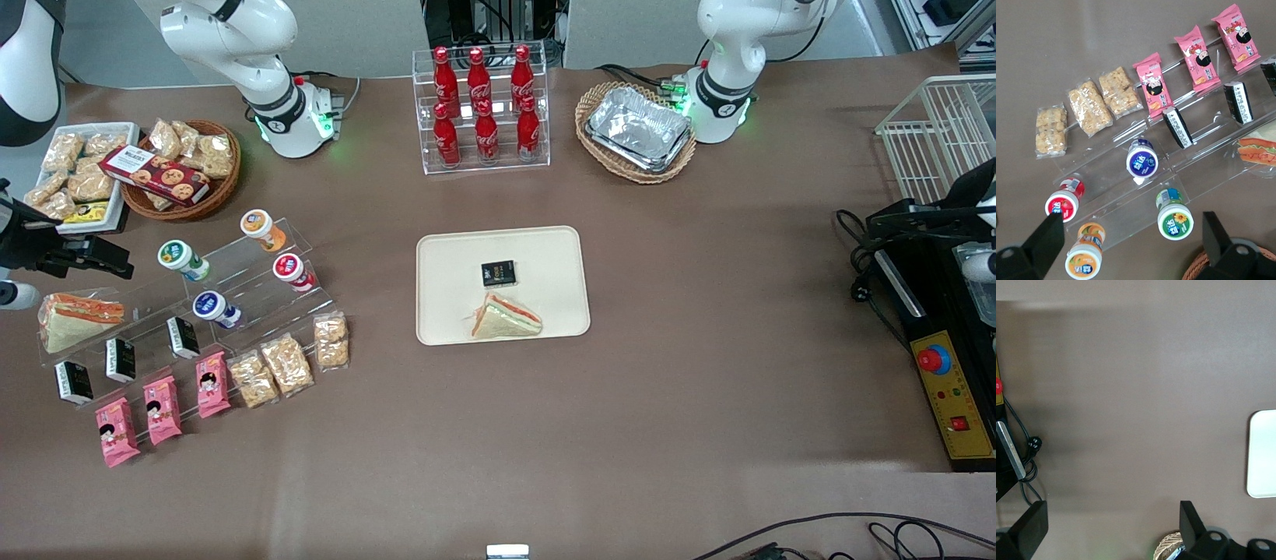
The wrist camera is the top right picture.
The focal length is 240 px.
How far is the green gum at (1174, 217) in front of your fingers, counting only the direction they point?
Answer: 0.20 m.
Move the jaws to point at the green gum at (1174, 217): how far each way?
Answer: Right 0.05 m / down 0.10 m.
